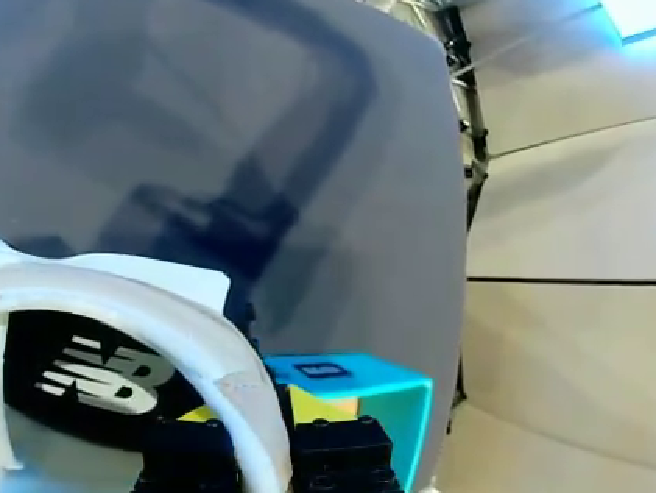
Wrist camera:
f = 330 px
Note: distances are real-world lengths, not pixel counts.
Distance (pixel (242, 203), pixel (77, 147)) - 22.5 cm
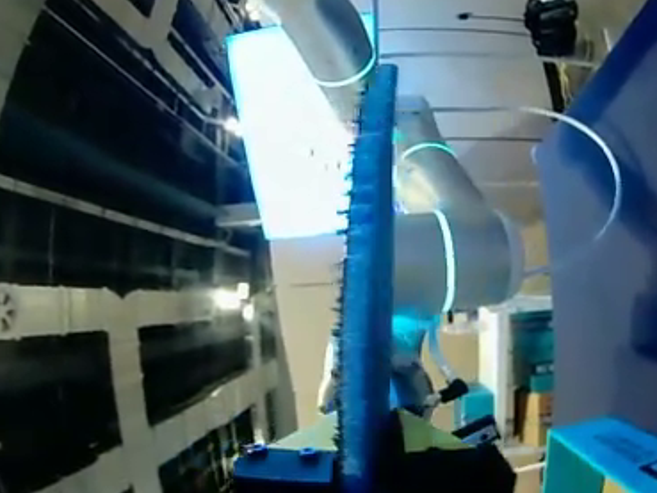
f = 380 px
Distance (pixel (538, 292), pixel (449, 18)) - 182.8 cm
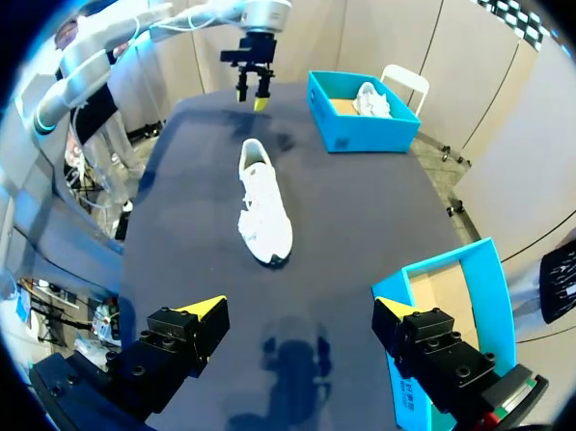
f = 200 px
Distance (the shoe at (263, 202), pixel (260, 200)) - 1.1 cm
